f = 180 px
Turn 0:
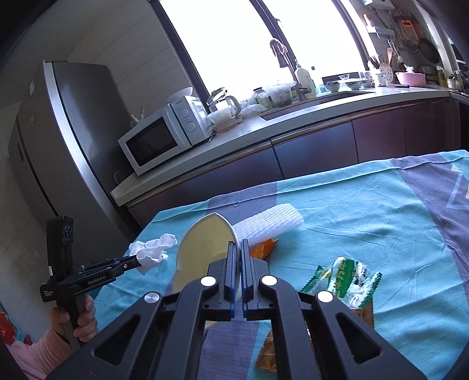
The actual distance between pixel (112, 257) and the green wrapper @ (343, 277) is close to one hundred twelve centimetres.
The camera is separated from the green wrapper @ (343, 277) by fifteen centimetres.
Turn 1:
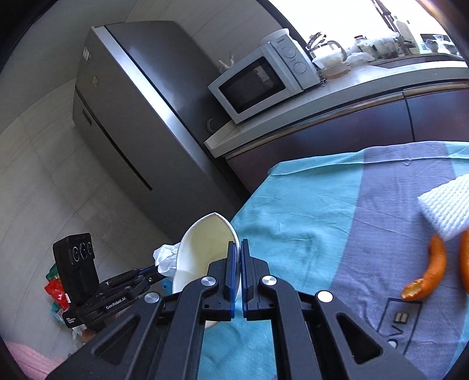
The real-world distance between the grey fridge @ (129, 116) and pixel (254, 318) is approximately ninety centimetres.
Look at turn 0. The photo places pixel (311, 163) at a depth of sixty-five centimetres.
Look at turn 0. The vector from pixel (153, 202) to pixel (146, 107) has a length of seventy-four centimetres.
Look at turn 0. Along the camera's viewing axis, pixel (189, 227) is forty centimetres out.
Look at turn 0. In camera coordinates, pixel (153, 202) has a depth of seventy-five centimetres.
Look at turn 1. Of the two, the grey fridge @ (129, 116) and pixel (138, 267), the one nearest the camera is the grey fridge @ (129, 116).
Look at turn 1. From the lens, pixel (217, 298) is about seven centimetres away.
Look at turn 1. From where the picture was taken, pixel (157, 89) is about sixty centimetres away.
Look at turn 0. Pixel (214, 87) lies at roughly one hundred eight centimetres from the camera.
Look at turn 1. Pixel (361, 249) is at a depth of sixteen centimetres.
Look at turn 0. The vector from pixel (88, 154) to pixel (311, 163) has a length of one hundred two centimetres.
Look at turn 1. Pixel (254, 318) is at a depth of seven centimetres.
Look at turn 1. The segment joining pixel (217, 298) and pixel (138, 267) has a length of one hundred fifty-four centimetres.
